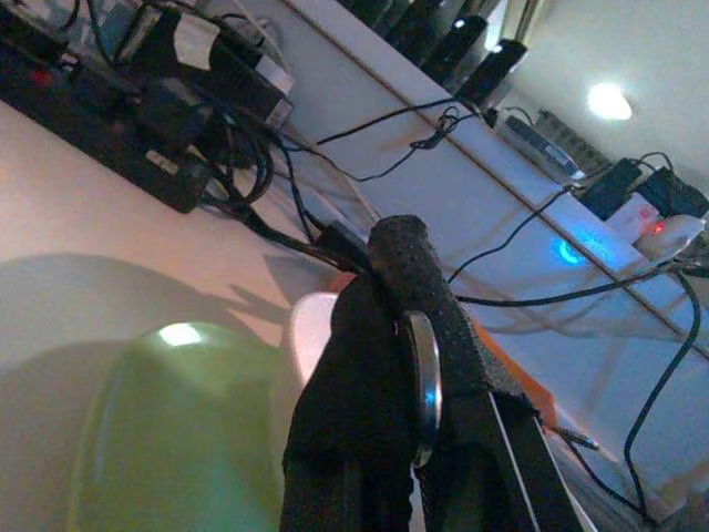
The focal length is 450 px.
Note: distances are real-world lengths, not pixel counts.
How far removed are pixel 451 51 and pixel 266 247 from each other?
15.05 inches

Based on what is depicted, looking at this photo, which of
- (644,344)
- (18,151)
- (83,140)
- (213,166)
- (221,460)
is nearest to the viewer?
(221,460)

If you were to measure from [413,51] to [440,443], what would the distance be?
25.00 inches

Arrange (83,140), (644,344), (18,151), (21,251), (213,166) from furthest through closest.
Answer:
(644,344)
(213,166)
(83,140)
(18,151)
(21,251)

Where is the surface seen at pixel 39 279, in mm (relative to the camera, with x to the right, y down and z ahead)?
(-149, 4, 204)

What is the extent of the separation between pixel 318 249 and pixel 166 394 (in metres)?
0.299

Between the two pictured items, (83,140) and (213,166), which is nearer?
(83,140)

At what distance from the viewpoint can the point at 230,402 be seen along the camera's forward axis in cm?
20.0

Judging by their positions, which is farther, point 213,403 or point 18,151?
point 18,151

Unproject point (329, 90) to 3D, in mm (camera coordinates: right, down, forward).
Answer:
(-39, -235, 578)

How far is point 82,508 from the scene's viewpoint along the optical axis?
128 mm

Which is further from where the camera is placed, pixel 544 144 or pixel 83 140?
pixel 544 144

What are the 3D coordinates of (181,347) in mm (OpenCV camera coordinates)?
(-82, 36, 204)

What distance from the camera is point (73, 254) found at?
0.233 metres

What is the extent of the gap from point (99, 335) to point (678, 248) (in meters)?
0.577

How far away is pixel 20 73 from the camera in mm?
295

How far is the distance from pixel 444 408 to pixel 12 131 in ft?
1.131

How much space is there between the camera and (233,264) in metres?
0.349

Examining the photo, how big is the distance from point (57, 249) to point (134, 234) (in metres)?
0.063

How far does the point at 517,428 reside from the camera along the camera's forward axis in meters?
0.063

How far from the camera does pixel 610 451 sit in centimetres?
54.7

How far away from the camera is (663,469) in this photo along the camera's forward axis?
53.5cm

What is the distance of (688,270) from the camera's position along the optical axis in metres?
0.510
